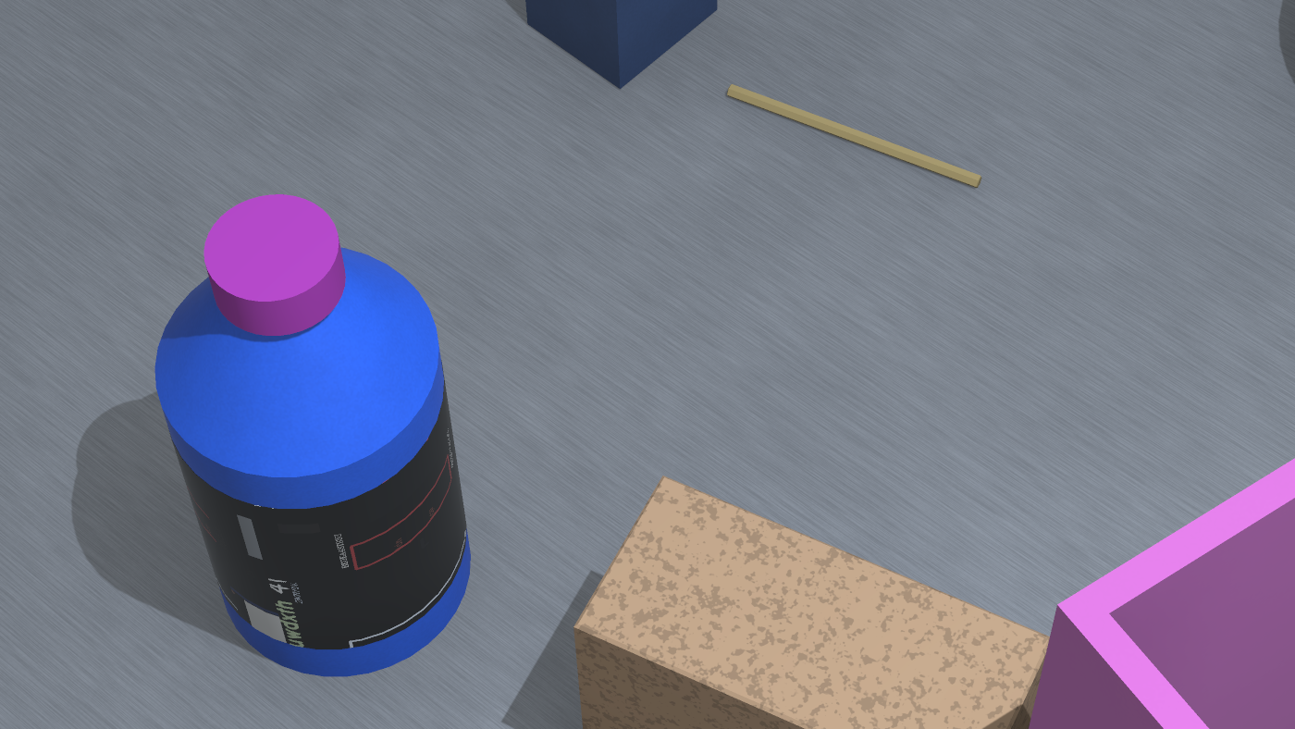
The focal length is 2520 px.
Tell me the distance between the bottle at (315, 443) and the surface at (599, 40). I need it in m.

Approx. 0.23 meters.

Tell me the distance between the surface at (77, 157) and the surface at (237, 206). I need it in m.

Approx. 0.21 meters.

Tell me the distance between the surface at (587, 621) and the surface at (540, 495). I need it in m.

Approx. 0.11 meters.

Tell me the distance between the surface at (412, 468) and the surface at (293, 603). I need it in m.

Approx. 0.05 meters.

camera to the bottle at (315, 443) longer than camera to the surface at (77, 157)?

No.

